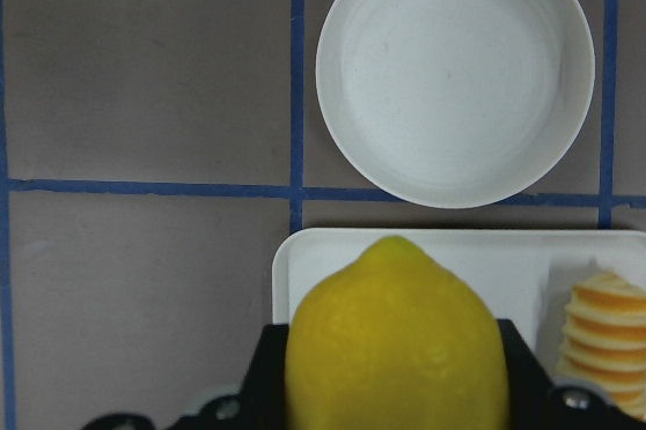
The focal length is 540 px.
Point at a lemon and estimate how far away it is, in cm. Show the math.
Pixel: (396, 347)
Endpoints: (290, 334), (499, 334)
Size in the image = 499 - 290 = 209 px
Physical size ≈ 5.3 cm
Depth = focal length × physical size / size in the image = 540 × 5.3 / 209 = 13.7 cm
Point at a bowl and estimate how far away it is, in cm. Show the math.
Pixel: (455, 64)
Endpoints: (316, 69), (594, 69)
Size in the image = 594 - 316 = 278 px
Physical size ≈ 19.8 cm
Depth = focal length × physical size / size in the image = 540 × 19.8 / 278 = 38.5 cm
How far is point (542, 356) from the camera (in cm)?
42.1
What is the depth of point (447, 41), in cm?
40.6
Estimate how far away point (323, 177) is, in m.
0.421
